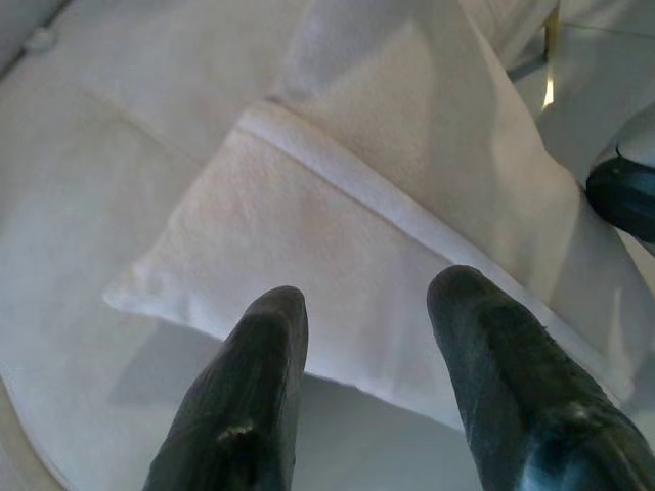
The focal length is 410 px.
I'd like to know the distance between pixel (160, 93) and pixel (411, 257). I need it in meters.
approx 0.348 meters
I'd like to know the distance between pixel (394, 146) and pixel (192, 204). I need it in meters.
approx 0.113 meters
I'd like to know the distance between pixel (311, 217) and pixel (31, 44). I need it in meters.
approx 0.672 meters
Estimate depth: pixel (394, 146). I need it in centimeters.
22.9 centimeters or so.
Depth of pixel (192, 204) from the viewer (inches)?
About 8.4 inches from the camera.
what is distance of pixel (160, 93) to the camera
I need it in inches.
17.4 inches, roughly.
